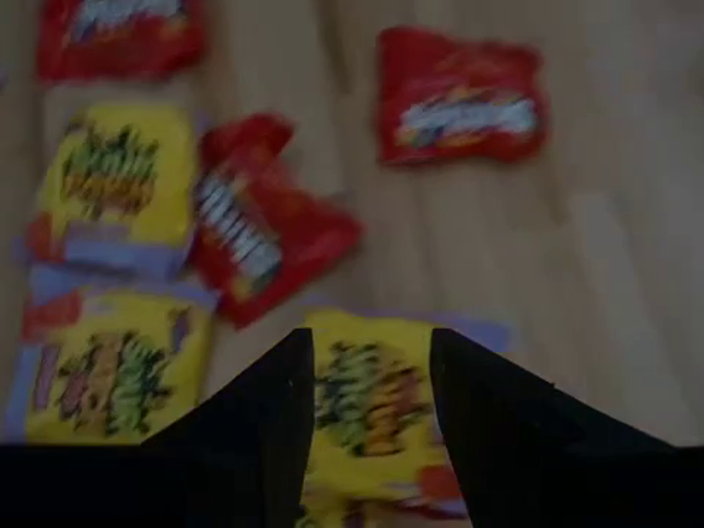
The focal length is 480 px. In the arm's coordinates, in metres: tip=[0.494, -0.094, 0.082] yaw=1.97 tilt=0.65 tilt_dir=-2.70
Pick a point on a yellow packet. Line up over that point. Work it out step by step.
Yellow packet: pixel (370, 396)
Where the gripper would land: (367, 369)
Error right in the picture: about 0.001 m
Error up in the picture: about -0.009 m
Picture right, in the arm's axes = (cos(yaw), sin(yaw)) = (cos(1.97), sin(1.97)) = (-0.389, 0.921)
Picture up, in the arm's axes = (-sin(yaw), cos(yaw)) = (-0.921, -0.389)
Move = error right * picture right + error up * picture up = 0.001 * (-0.389, 0.921) + (-0.009) * (-0.921, -0.389) = (0.008, 0.004) m
Target = tip + move = (0.494, -0.094) + (0.008, 0.004) = (0.502, -0.090) m
Length of the move = sqrt(0.008^2 + 0.004^2) = 0.009 m
Lined up before the move (within 0.02 m)? 0.009 < 0.02, so yes
